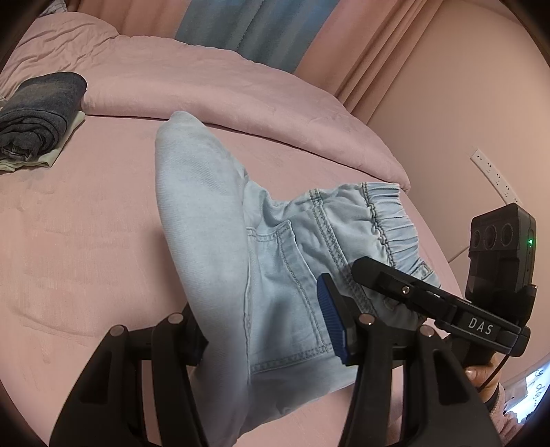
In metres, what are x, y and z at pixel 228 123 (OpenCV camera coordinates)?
(-0.098, -0.214, 0.397)

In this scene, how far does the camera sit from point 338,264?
0.161 meters

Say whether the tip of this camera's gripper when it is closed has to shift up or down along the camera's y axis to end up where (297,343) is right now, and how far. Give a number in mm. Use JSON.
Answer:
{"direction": "down", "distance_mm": 42}

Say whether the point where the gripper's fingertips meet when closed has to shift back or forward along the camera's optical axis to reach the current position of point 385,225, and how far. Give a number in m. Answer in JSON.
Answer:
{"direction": "forward", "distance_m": 0.038}

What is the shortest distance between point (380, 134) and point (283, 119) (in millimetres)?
1073

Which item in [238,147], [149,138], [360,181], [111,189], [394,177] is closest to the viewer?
[111,189]

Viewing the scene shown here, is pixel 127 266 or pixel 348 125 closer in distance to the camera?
pixel 127 266

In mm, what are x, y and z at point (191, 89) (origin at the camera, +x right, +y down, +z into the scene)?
(-163, -266, 328)

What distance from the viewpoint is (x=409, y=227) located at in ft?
0.554

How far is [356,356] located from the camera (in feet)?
0.214

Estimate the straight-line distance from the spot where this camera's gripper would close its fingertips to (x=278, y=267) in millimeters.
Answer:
28

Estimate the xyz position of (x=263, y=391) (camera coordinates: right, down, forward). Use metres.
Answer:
(-0.007, 0.106, 0.104)

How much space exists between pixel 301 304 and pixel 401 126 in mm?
1364

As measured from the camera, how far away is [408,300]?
13.3cm

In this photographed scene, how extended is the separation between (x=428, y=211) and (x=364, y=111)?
2.715ft

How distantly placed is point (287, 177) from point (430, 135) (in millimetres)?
1082

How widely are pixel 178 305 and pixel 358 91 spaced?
1536 millimetres

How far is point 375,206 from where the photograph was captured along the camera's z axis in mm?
175

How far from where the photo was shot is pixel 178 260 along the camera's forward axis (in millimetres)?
91

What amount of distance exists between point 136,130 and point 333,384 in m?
0.438

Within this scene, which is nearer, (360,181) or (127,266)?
(127,266)

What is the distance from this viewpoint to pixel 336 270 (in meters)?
0.160

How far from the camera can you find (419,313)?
0.427 feet

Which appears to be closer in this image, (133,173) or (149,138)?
(133,173)

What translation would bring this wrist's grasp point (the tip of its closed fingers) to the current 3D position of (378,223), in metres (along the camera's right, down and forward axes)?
(0.091, -0.036, 0.039)

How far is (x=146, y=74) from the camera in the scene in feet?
0.933

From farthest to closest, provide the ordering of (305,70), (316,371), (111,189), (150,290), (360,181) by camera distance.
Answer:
(305,70) → (360,181) → (111,189) → (150,290) → (316,371)
